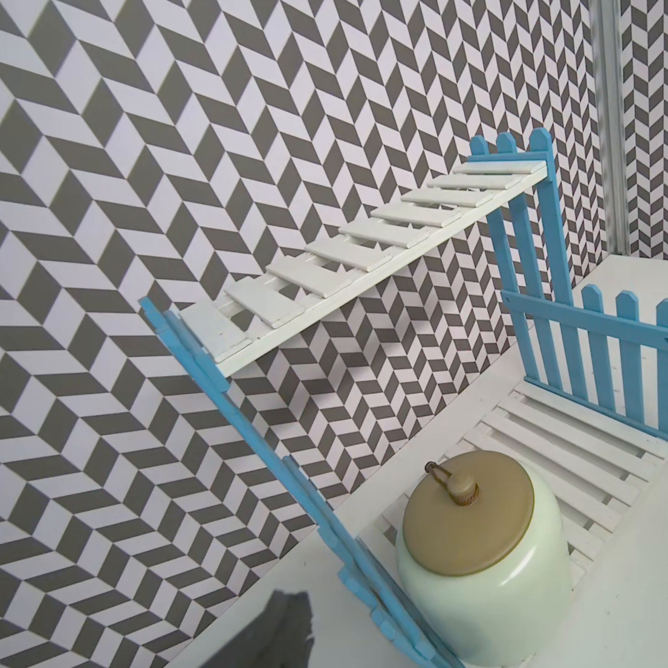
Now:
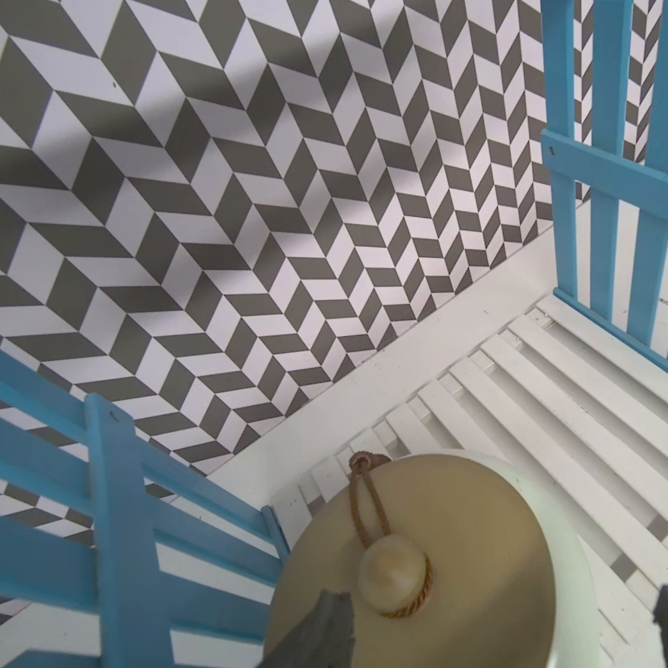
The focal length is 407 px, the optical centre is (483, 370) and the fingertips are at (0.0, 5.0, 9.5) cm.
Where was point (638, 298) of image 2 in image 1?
[573, 372]
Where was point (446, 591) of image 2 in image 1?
[479, 495]
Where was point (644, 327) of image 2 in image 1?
[581, 389]
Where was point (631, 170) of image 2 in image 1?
[549, 305]
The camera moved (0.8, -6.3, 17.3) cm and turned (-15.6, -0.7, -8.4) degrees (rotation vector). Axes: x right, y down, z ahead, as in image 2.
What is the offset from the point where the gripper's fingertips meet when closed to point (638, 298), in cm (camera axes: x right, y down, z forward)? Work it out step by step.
Same point in image 1: (573, 372)
Lens distortion: small
With the camera's turn undone = (573, 372) rotated by (15.6, 0.7, 8.4) degrees = (588, 273)
Disparity in x = 588 - 638 = -50 px
Pixels from centre = 588 - 483 = 105 px
Depth = (focal length · move right - pixels from centre · move ahead) / disparity = (407 · 0.8 - 105 · 17.3) / (-50) = (325.6 - 1816.5) / (-50) = -1490.9 / (-50) = 29.8 cm
Right of the camera ≈ 11.3 cm
Down from the camera ≈ -5.0 cm
From the fingertips = (right, down, depth) - fingertips = (11.3, -5.0, 29.8) - (0.0, 5.0, 9.5) = (11.3, -10.0, 20.3) cm
Between the fingers? no
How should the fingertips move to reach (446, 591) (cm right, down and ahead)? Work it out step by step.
Same point in image 1: (479, 495)
Lens distortion: small
With the camera's turn undone = (479, 495) rotated by (15.6, 0.7, 8.4) degrees = (475, 379)
Disparity in y = 379 - 591 = -212 px
Pixels from centre = 379 - 370 = 9 px
Depth = (focal length · move down - pixels from centre · move ahead) / disparity = (407 · (-6.3) - 9 · 17.3) / (-212) = (-2564.1 - 155.7) / (-212) = -2719.8 / (-212) = 12.8 cm
Right of the camera ≈ -1.2 cm
Down from the camera ≈ 6.5 cm
From the fingertips = (right, down, depth) - fingertips = (-1.2, 6.5, 12.8) - (0.0, 5.0, 9.5) = (-1.2, 1.5, 3.3) cm
Between the fingers? no
